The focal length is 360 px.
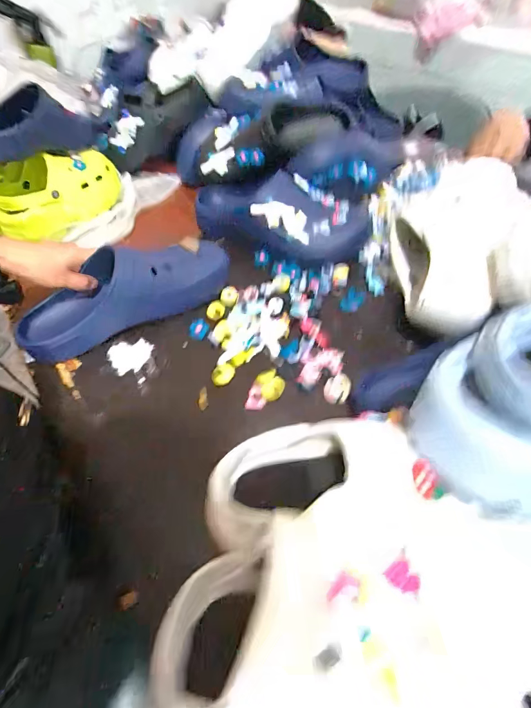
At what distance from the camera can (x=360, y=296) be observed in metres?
0.547

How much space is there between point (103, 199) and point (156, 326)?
1.109 feet

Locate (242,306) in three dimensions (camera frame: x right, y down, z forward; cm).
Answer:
(-3.5, -7.3, 51.5)

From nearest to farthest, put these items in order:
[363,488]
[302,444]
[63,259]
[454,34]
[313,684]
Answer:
[313,684] < [363,488] < [302,444] < [63,259] < [454,34]

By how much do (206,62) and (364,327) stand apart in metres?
0.677

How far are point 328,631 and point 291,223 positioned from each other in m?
0.499

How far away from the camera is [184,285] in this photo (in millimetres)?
490

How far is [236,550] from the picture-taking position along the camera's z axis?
284mm

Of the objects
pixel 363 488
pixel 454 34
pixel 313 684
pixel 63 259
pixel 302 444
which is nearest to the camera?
pixel 313 684

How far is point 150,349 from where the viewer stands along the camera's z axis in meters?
0.472

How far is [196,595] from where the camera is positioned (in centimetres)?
27.5

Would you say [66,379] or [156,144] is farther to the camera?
[156,144]

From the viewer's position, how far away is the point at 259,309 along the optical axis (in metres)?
0.509

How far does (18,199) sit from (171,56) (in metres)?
0.493

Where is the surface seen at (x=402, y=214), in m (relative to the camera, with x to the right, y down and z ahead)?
(0.168, -0.178, 0.456)

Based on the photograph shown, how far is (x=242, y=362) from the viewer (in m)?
0.468

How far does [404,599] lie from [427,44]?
1872mm

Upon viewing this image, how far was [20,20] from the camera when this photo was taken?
126.1 cm

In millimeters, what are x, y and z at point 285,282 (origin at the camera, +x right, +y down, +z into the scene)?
(28, -113, 551)

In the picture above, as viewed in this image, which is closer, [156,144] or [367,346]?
[367,346]

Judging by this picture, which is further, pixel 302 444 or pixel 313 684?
pixel 302 444

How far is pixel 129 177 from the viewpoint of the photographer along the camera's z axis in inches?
28.75

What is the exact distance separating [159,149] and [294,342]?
0.550m
